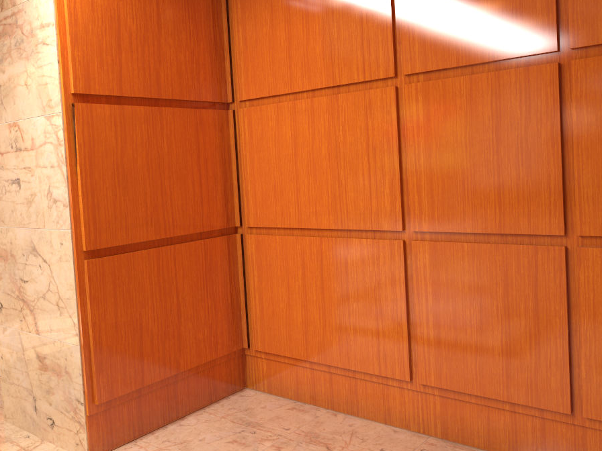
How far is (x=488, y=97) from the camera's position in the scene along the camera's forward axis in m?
2.73

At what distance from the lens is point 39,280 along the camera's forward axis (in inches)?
129

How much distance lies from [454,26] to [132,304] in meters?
2.20

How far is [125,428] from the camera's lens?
331cm

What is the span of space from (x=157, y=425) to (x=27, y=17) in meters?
2.35

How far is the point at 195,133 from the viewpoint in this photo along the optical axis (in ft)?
11.8

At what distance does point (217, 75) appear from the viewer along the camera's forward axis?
12.2 feet

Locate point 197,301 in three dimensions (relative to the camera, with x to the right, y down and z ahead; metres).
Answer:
(-0.63, 0.46, 3.63)

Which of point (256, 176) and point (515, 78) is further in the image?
point (256, 176)

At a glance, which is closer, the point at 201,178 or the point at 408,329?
the point at 408,329

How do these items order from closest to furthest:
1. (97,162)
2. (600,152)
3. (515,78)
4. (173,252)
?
(600,152) → (515,78) → (97,162) → (173,252)

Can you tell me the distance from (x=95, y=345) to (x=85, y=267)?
0.41 metres

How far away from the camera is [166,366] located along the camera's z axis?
346cm

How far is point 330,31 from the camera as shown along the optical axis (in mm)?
3234

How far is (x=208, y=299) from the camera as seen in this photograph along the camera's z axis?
12.2 feet

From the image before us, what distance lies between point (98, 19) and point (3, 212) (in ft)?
4.19

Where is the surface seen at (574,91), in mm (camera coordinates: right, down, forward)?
(1161, -569, 2496)

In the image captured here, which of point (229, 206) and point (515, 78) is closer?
point (515, 78)

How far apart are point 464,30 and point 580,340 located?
150cm

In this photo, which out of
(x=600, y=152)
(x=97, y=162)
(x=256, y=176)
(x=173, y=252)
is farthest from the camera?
(x=256, y=176)

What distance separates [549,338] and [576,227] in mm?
522

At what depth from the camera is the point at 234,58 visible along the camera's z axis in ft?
12.3

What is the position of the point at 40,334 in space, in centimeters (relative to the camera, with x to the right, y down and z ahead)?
(-144, 60, 334)
